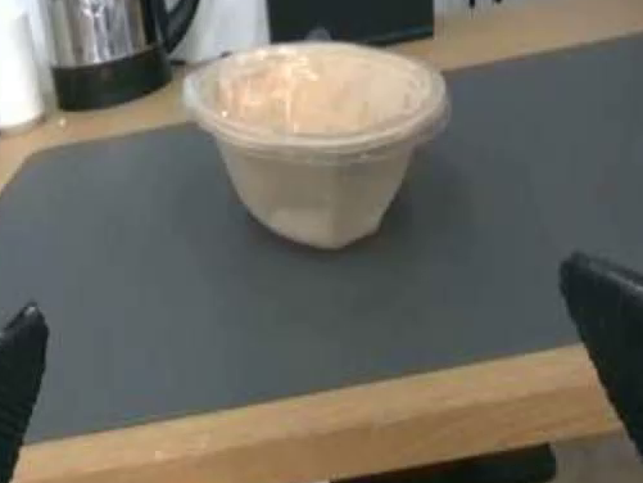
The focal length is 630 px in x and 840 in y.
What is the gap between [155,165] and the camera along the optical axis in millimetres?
537

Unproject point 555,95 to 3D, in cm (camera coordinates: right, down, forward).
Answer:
(19.1, -9.1, 54.4)

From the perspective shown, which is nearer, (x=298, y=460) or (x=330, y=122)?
(x=298, y=460)

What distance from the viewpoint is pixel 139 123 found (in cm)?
65.1

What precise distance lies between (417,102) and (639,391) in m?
0.29

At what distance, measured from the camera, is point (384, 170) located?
33.5 cm

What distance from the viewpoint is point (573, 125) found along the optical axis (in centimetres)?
48.5

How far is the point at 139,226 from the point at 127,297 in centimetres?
8.8

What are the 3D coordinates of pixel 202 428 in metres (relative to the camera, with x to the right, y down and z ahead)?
(-0.051, 0.060, 0.263)

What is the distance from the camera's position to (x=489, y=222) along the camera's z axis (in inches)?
14.87

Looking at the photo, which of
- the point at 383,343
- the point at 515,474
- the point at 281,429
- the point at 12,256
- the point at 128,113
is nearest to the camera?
the point at 281,429

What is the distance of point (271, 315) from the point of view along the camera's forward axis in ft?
1.07

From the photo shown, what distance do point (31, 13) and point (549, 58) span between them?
0.66 metres

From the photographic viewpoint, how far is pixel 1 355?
0.306 ft

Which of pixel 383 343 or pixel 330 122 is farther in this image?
pixel 330 122

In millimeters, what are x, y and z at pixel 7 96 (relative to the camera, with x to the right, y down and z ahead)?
(-362, -125, 678)

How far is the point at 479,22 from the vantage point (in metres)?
0.81

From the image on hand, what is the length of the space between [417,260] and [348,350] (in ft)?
0.26

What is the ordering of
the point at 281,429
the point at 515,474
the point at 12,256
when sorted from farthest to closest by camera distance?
the point at 515,474
the point at 12,256
the point at 281,429

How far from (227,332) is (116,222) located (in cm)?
17.3

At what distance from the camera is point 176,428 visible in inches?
10.40

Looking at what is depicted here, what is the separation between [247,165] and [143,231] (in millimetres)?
119
